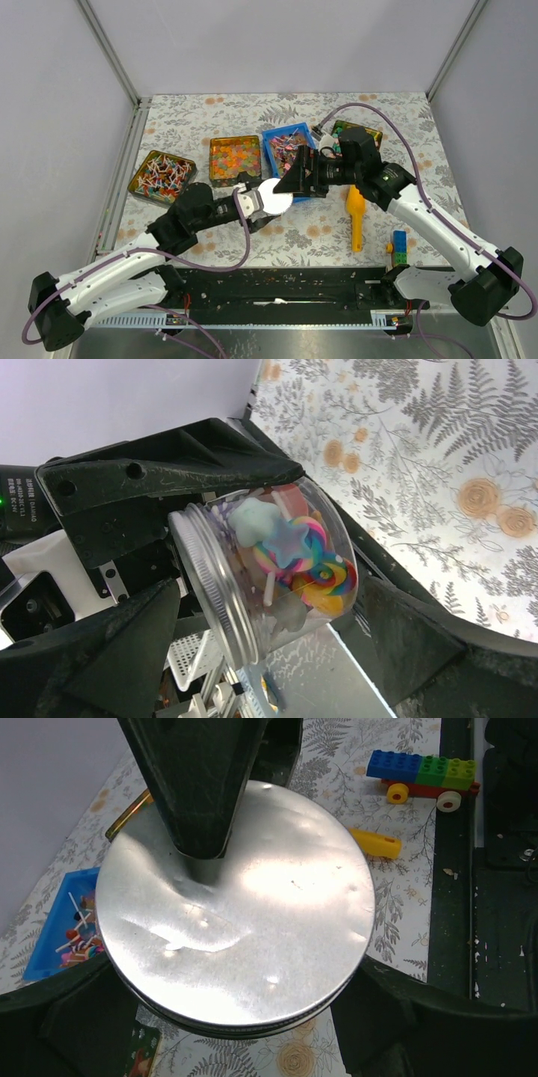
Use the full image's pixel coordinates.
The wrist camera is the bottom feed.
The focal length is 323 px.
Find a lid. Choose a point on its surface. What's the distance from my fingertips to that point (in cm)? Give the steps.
Where the fingertips would meet: pixel (236, 941), depth ≈ 14.9 cm
Lid: pixel (252, 919), depth ≈ 8.9 cm
Ahead = object depth - fingertip depth = 8.9 - 14.9 = -6.0 cm
Right of the fingertips ≈ 0.5 cm
Down from the fingertips ≈ -1.4 cm
Distance = sqrt(ahead^2 + right^2 + down^2) = sqrt((-6.0)^2 + 0.5^2 + (-1.4)^2) = 6.2 cm
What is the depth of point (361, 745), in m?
0.54
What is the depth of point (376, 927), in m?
0.38
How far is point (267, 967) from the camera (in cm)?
8.4
